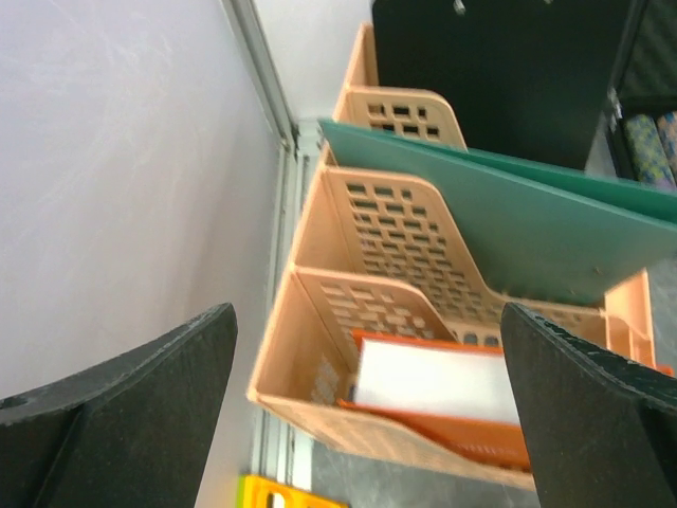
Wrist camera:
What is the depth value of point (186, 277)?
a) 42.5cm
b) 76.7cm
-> a)
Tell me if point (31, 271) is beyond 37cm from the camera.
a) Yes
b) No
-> b)
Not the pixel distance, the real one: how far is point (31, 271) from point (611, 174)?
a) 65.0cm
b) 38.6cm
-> a)
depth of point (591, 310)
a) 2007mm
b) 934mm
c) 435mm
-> c)
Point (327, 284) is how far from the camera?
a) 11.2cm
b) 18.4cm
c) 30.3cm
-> c)
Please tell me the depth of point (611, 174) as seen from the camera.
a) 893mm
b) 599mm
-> b)
